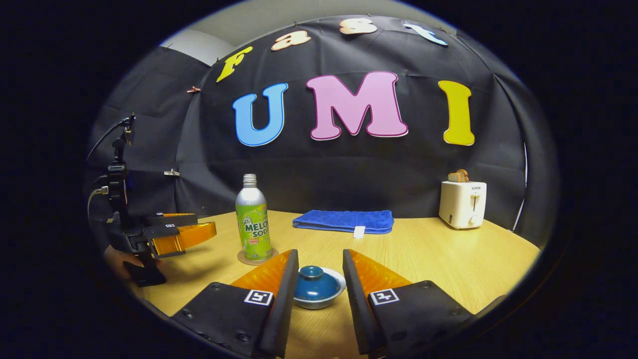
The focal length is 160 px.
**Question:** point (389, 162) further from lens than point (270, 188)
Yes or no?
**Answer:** no

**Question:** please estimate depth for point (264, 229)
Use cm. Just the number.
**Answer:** 31.0

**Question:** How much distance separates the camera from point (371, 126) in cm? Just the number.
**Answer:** 55.5

